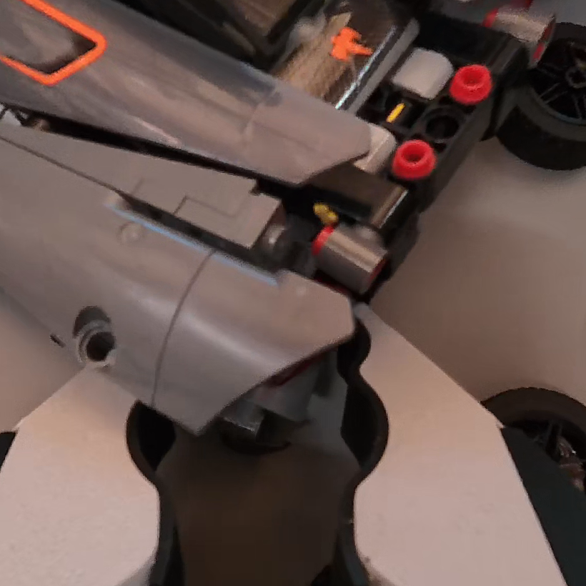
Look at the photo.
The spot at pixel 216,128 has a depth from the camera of 86 mm.
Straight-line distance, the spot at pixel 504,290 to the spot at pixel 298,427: 75 mm.
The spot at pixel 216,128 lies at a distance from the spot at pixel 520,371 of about 116 mm.
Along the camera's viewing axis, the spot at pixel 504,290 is 172 mm out.
